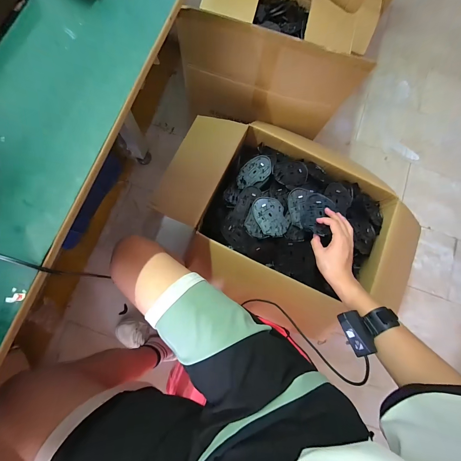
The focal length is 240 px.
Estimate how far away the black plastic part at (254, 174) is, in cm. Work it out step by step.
Edge pixels: (269, 157), (238, 188)
True span ≈ 12.5 cm
Span in the image = √((269 − 238)² + (188 − 157)²) = 44 px
Depth = focal length × true span / span in the image = 240 × 12.5 / 44 = 68.2 cm
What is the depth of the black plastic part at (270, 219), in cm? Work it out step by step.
Edge pixels: (270, 197), (270, 236)
True span ≈ 9.9 cm
Span in the image = 236 − 197 = 39 px
Depth = focal length × true span / span in the image = 240 × 9.9 / 39 = 60.9 cm
